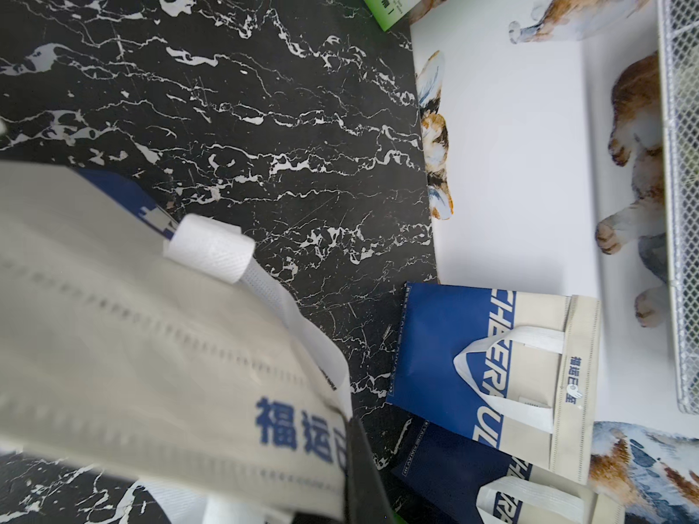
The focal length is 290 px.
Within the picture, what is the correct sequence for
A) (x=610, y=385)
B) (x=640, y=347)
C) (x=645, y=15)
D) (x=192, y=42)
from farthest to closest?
(x=610, y=385), (x=640, y=347), (x=645, y=15), (x=192, y=42)

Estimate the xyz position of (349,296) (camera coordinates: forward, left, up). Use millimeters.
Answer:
(449, 1, -50)

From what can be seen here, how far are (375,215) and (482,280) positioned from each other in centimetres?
23.9

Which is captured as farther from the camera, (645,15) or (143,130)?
(645,15)

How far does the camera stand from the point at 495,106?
492mm

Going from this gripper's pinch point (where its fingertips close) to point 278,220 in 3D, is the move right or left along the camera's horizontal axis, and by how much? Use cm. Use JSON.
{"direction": "left", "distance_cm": 9.2}

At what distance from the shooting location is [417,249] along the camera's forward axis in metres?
0.550

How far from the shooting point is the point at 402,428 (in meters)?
0.510

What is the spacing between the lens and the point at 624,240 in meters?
0.395

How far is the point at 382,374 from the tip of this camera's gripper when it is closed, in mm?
413

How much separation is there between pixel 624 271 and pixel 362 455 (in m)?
0.493

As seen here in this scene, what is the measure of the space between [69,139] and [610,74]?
61.3 cm

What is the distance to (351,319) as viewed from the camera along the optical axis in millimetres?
449

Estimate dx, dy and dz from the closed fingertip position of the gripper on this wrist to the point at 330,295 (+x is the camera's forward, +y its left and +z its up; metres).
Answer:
(0.333, 0.027, 0.005)

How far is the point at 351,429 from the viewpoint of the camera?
0.260 feet

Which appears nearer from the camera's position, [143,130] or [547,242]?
[143,130]

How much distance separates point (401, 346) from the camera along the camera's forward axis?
1.590ft

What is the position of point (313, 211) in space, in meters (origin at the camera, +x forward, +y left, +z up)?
(0.414, 0.050, 0.067)

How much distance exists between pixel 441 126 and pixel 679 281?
413mm

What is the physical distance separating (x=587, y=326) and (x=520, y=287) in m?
0.156

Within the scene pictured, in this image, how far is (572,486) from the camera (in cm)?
36.8

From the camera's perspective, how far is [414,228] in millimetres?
545

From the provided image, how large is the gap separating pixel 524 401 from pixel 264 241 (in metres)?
0.375

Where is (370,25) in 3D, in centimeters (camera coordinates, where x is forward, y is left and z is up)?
(49.4, -3.6, 36.8)

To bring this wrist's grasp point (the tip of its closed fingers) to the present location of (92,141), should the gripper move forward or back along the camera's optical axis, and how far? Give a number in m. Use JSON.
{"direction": "forward", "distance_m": 0.178}

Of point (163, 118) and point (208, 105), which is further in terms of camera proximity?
point (208, 105)

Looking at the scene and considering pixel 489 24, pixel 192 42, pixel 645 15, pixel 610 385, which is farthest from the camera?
pixel 489 24
